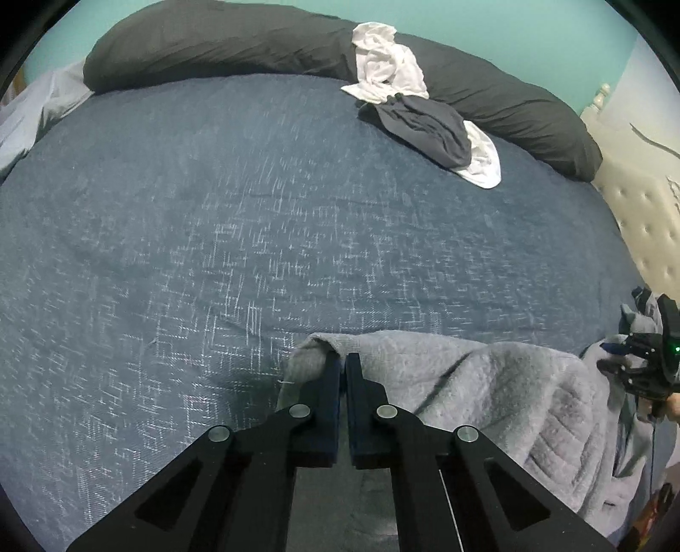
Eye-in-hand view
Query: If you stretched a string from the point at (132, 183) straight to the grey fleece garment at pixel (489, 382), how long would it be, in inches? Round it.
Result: 15 inches.
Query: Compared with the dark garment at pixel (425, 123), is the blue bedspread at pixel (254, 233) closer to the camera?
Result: Yes.
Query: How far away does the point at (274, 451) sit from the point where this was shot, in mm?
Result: 58 millimetres.
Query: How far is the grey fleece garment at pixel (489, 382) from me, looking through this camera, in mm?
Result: 127 millimetres.
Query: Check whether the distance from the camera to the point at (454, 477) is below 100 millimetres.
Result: Yes.
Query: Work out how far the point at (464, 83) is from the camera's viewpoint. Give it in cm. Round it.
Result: 48 centimetres.
